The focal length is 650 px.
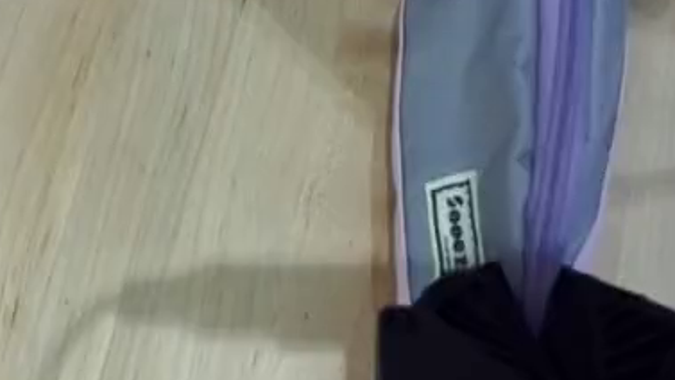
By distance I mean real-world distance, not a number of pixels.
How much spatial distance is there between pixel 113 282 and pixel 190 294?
32mm

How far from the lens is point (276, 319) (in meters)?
0.27

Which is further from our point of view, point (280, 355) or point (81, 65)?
point (81, 65)

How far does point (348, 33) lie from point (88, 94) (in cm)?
11.5

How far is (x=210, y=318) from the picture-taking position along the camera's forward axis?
26.5cm

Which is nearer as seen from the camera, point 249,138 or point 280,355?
point 280,355

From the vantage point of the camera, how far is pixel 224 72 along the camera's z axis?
289 millimetres

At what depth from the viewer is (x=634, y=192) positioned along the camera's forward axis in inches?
10.84

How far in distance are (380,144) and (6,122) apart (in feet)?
0.52

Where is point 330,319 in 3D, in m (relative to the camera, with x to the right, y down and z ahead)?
(-0.003, 0.053, 0.264)

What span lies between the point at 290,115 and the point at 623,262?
0.15 meters

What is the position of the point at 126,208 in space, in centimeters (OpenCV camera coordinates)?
(-8.8, 0.8, 27.6)

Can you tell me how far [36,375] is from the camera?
26.1 centimetres

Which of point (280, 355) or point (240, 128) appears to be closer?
point (280, 355)

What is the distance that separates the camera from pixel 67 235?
0.27m

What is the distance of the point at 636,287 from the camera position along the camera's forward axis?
266 mm

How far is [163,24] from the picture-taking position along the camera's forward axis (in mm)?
295
